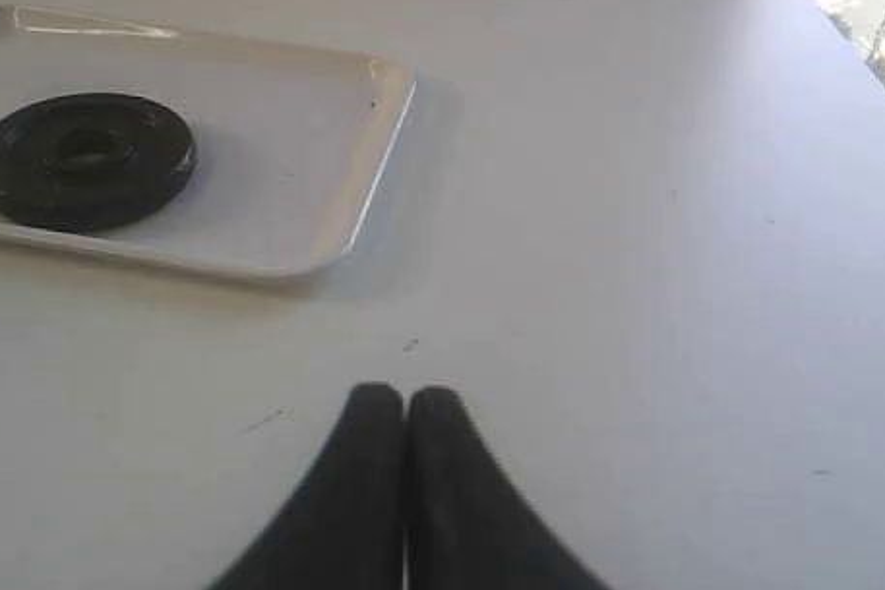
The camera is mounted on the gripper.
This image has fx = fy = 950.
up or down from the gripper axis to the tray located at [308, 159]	down
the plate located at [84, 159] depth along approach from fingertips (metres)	0.287
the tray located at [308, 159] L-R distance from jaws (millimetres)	left: 38
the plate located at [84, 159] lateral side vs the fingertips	left
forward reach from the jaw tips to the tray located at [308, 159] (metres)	0.314
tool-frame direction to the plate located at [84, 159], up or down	down
